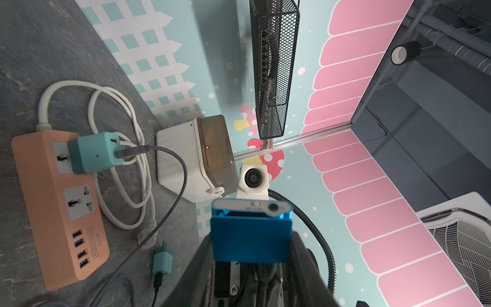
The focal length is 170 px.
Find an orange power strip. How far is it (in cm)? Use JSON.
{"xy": [67, 227], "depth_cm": 18.1}
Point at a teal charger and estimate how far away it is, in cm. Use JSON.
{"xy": [92, 149], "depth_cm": 20.4}
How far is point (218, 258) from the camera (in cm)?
8.5
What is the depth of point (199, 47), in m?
0.491
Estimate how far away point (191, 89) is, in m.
0.582
